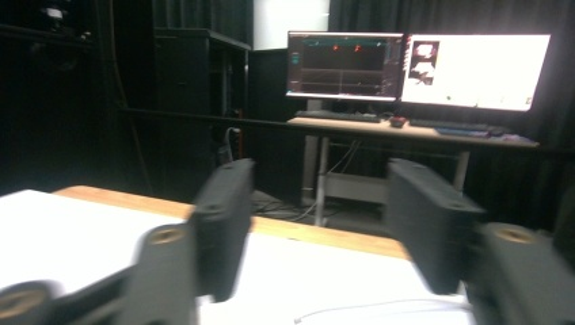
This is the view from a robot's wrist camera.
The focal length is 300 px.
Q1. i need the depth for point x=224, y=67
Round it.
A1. approximately 1.9 meters

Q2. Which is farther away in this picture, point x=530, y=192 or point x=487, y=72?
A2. point x=530, y=192

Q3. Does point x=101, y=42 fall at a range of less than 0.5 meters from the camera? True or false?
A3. false

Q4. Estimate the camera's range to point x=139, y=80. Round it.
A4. approximately 1.4 meters

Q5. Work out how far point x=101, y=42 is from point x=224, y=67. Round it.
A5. approximately 0.9 meters

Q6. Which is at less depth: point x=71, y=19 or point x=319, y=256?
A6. point x=319, y=256

